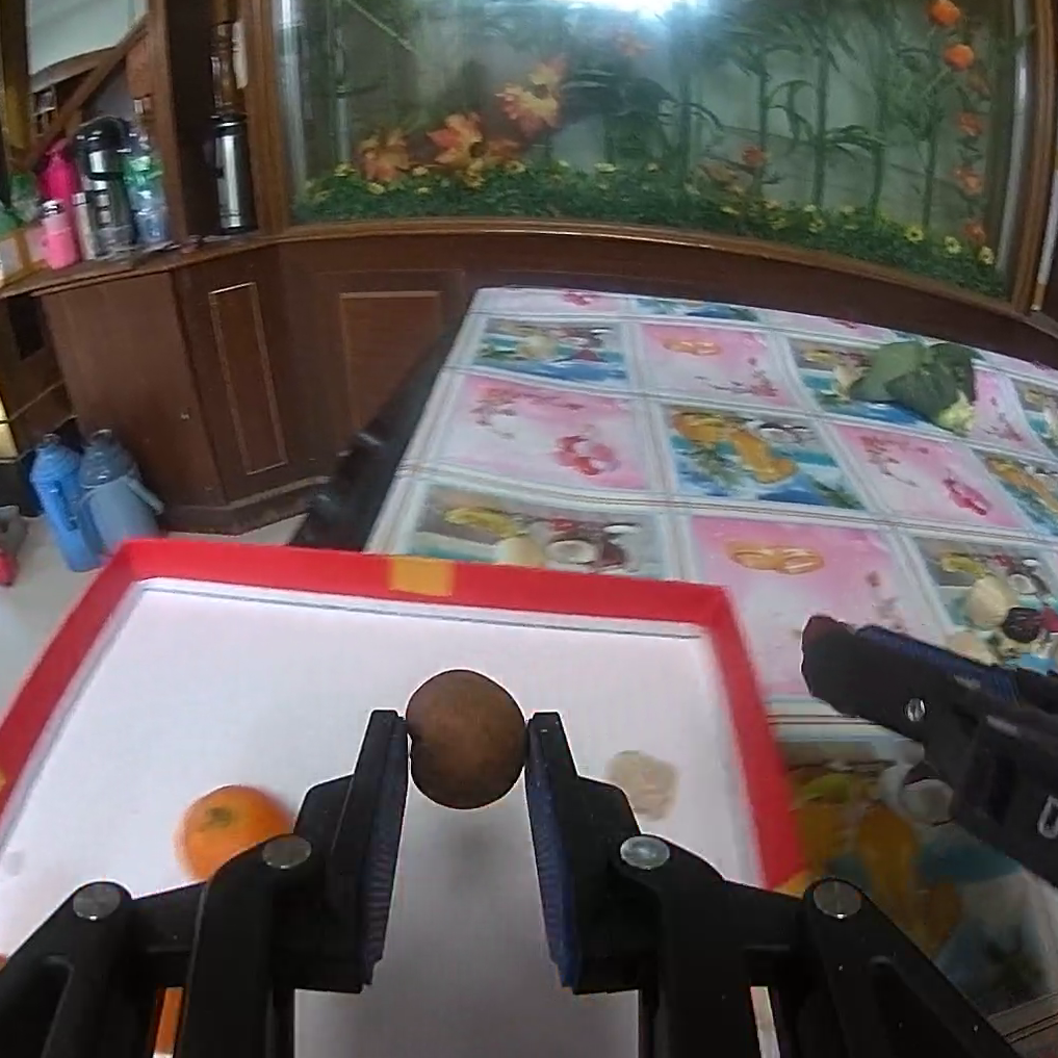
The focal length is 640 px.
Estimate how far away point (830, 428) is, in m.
0.432
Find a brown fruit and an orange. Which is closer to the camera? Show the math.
Brown fruit: at (463, 721), depth ≈ 11.1 cm
Orange: at (226, 820), depth ≈ 15.5 cm
Comparison: 11.1 < 15.5
Closer: brown fruit
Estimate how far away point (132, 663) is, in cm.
23.6
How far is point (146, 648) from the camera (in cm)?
24.2
